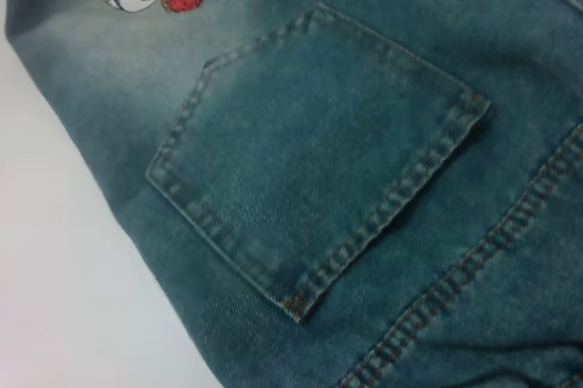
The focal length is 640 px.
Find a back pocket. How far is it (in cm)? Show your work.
Location: (311, 130)
Edge pixels: (208, 243), (389, 41)
Size in the image = sqrt((389 - 208)^2 + (243 - 41)^2) = 271 px
Physical size ≈ 12.2 cm
Depth = focal length * physical size / size in the image = 640 * 12.2 / 271 = 28.8 cm
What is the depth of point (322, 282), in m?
0.261
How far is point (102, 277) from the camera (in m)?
0.302
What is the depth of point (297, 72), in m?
0.305
